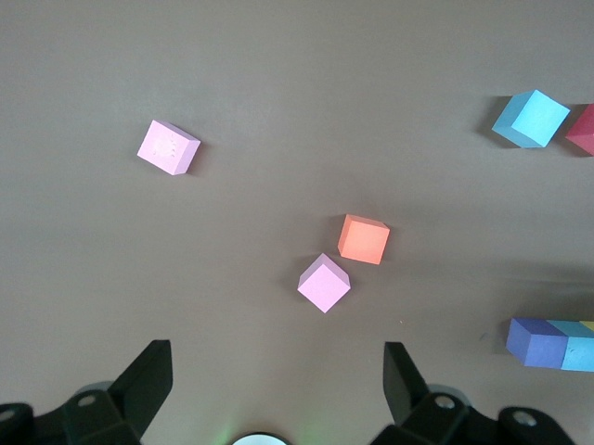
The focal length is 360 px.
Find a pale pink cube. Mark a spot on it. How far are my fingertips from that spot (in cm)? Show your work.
Where the fingertips would meet: at (277, 362), depth: about 16.4 cm
Pale pink cube: at (323, 283), depth: about 57.1 cm
Ahead = object depth - fingertip depth = 57.1 - 16.4 = 40.7 cm
Right of the fingertips: about 4.8 cm
Down from the fingertips: about 2.8 cm
Straight-line distance = sqrt(ahead^2 + right^2 + down^2) = sqrt(40.7^2 + 4.8^2 + 2.8^2) = 41.1 cm
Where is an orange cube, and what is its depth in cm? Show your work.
Position in the image: (364, 239)
Edge pixels: (341, 234), (386, 245)
Apparent span = sqrt((386 - 341)^2 + (245 - 234)^2) = 46 px
Physical span: about 7.2 cm
Depth = focal length * physical span / apparent span = 360 * 7.2 / 46 = 56.3 cm
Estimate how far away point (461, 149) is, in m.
0.586
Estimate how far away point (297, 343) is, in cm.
66.4
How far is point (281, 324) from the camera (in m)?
0.657
